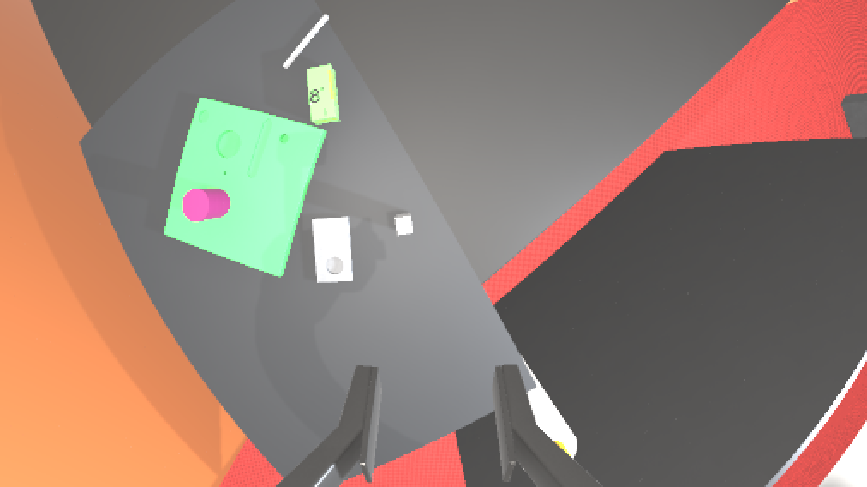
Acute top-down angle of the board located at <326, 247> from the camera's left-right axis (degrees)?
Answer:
88
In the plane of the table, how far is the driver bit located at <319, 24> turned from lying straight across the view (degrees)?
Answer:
53
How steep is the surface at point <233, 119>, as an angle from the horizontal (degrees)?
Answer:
0
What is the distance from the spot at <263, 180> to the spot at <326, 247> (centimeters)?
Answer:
11
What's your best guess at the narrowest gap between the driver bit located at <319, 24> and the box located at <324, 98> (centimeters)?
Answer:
3
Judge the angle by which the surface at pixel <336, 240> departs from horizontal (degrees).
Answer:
0
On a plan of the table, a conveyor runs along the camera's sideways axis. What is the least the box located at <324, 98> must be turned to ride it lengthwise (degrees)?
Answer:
83
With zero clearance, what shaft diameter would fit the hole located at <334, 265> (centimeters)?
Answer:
2
